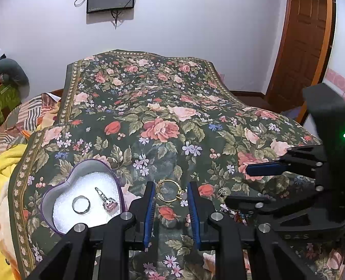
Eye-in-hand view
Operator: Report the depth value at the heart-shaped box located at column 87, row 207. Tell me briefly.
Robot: The camera is 5.3 in from the heart-shaped box located at column 87, row 207.
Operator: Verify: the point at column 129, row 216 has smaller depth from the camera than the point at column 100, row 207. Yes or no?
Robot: Yes
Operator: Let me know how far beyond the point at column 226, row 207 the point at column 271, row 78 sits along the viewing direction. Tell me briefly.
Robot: Depth difference is 63.6 in.
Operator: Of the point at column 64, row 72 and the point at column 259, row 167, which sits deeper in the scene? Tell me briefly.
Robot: The point at column 64, row 72 is the more distant one.
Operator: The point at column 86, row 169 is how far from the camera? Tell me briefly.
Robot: The depth is 6.5 in.
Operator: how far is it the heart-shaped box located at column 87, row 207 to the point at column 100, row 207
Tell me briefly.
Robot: Just about 0.6 in.
